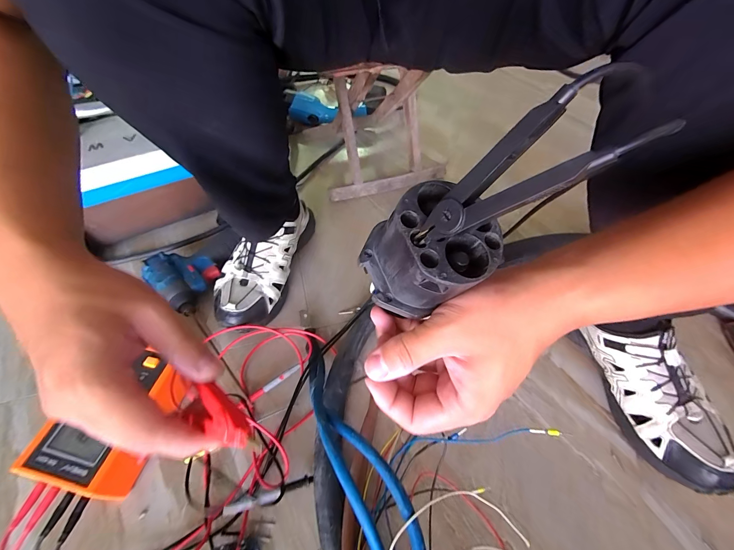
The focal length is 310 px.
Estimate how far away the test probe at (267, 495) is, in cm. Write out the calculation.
Edges: (222, 512), (312, 481)
True span ≈ 10.2 cm
Span in pixels = sqrt((312 - 222)^2 + (512 - 481)^2) = 95 px
Distance from the camera = focal length * true span / span in pixels = 310 * 10.2 / 95 = 33.3 cm
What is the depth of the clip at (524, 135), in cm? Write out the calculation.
Edges: (413, 238), (684, 122)
True span ≈ 12.0 cm
Span in pixels = sqrt((684 - 413)^2 + (238 - 122)^2) = 295 px
Distance from the camera = focal length * true span / span in pixels = 310 * 12.0 / 295 = 12.6 cm
